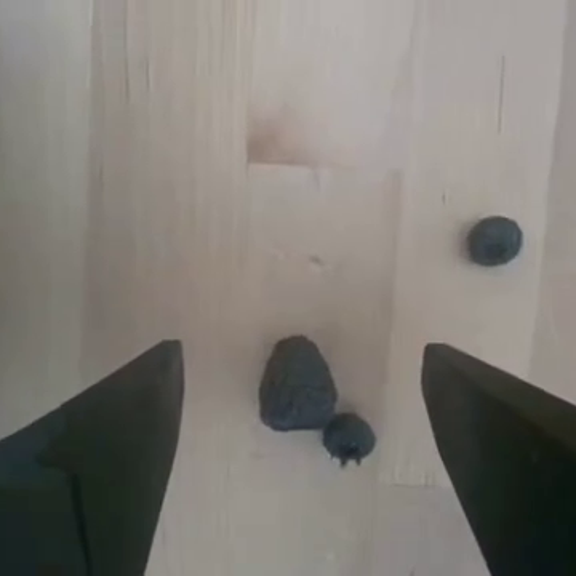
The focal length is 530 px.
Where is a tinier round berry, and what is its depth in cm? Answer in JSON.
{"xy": [348, 439], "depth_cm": 15.5}
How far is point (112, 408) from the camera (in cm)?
7.6
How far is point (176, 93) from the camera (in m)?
0.152
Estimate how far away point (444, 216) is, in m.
0.157
